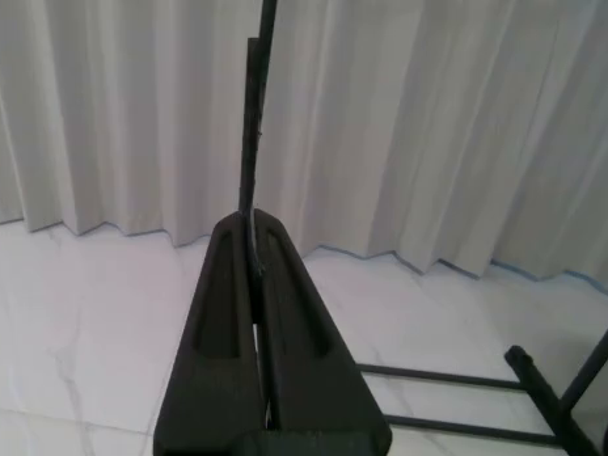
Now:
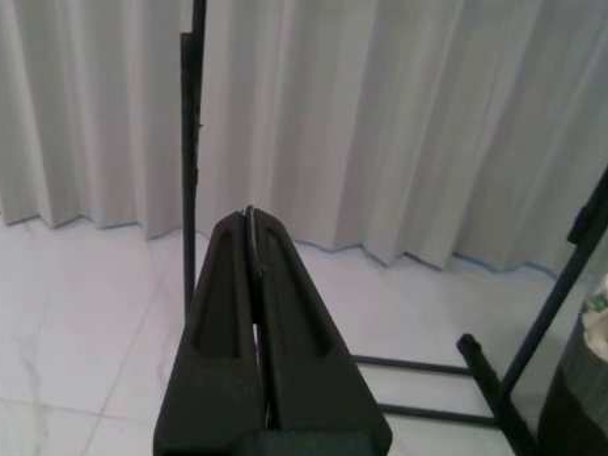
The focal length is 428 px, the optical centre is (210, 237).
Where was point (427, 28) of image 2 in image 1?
[473, 31]
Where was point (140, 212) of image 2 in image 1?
[168, 219]
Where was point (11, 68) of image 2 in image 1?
[38, 72]
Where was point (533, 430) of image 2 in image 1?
[599, 449]
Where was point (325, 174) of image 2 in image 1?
[360, 181]
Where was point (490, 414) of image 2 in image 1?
[550, 432]
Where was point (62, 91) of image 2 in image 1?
[90, 95]
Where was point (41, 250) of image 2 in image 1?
[68, 259]
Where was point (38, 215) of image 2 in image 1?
[62, 222]
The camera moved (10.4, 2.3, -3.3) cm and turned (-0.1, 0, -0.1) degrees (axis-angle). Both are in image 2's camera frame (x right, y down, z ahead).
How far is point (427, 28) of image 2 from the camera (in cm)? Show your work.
In image 1: (473, 31)
Lens distortion: small
Corrected for the turn = (473, 31) rotated by (0.1, 0, 0.1) degrees = (474, 31)
Parallax in x = 474 - 427 = 47 px
Pixels from centre = 474 - 210 = 264 px
Depth = (focal length * move right - pixels from centre * move ahead) / parallax = (428 * 10.4 - 264 * (-3.3)) / 47 = (4451.2 - (-871.2)) / 47 = 5322.4 / 47 = 113.2 cm
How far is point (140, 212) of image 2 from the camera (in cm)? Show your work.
In image 1: (168, 219)
Lens distortion: small
Corrected for the turn = (168, 219) rotated by (0.1, 0, 0.1) degrees = (168, 218)
Parallax in x = 168 - 140 = 28 px
Pixels from centre = 168 - 210 = -42 px
Depth = (focal length * move right - pixels from centre * move ahead) / parallax = (428 * 10.4 - (-42) * (-3.3)) / 28 = (4451.2 - 138.6) / 28 = 4312.6 / 28 = 154.0 cm
